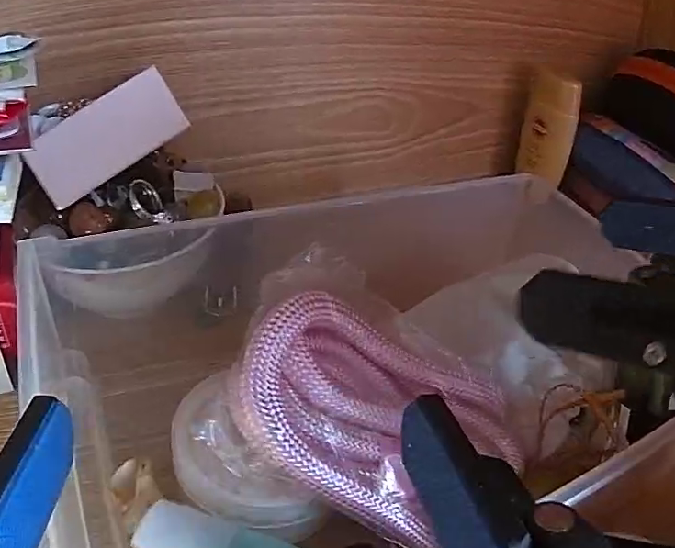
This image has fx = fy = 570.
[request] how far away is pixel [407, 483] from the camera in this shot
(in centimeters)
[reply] about 17.0 centimeters
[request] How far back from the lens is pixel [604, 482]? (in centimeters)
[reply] about 13.8 centimeters
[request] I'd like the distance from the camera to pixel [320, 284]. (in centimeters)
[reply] about 19.3 centimeters
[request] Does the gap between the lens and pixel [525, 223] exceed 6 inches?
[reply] yes
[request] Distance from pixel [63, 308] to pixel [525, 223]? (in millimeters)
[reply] about 236 millimeters
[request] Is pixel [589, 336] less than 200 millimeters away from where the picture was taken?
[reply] yes
